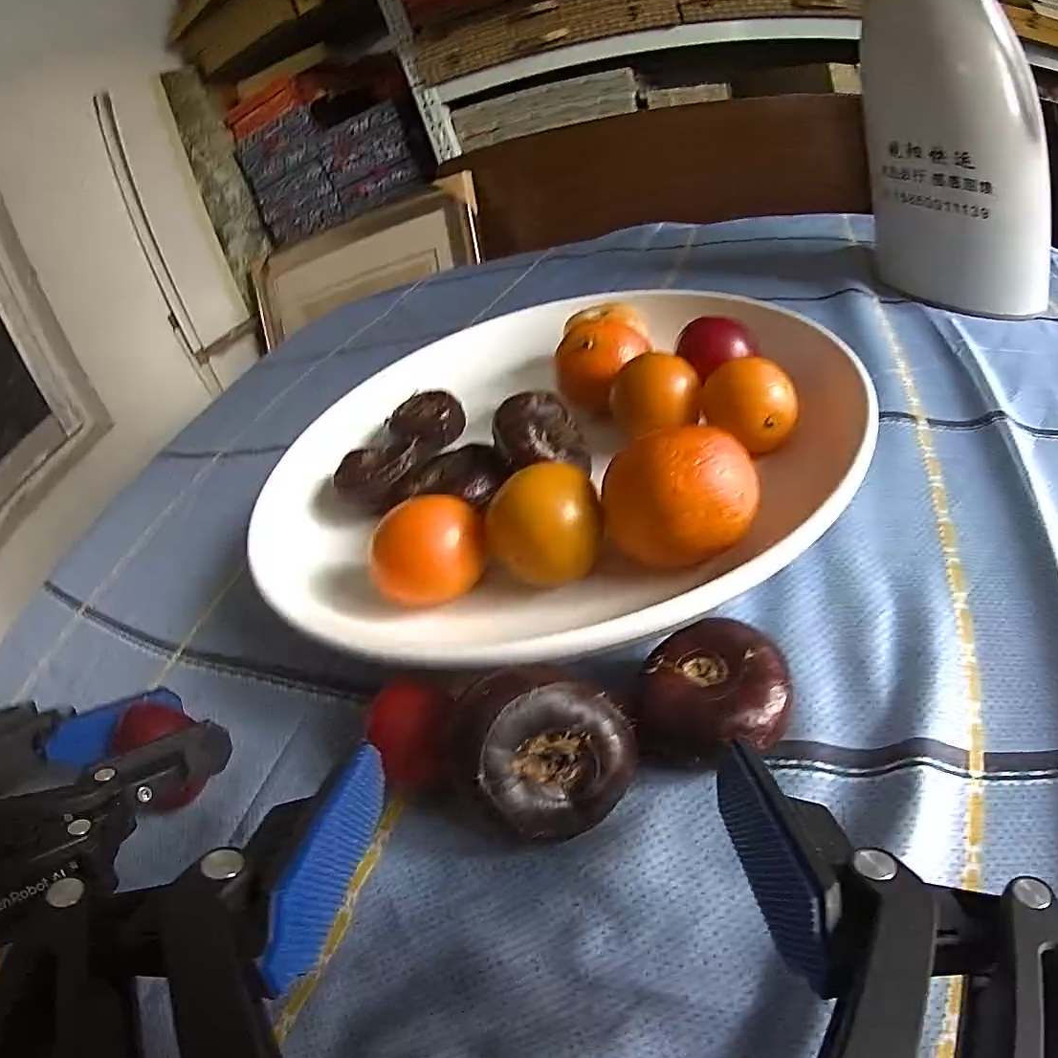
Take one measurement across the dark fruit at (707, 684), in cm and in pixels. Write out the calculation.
Physical size ≈ 3.8 cm
Edges: (638, 688), (790, 681)
Size in the image = √((790 - 638)² + (688 - 681)²) = 152 px
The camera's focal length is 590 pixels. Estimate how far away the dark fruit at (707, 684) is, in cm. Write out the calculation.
Distance = focal length × physical size / size in the image = 590 × 3.8 / 152 = 14.8 cm
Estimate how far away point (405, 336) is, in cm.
47.4
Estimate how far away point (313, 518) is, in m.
0.245
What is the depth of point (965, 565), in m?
0.159
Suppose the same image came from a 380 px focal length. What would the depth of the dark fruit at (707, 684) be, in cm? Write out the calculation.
Distance = focal length × physical size / size in the image = 380 × 3.8 / 152 = 9.5 cm
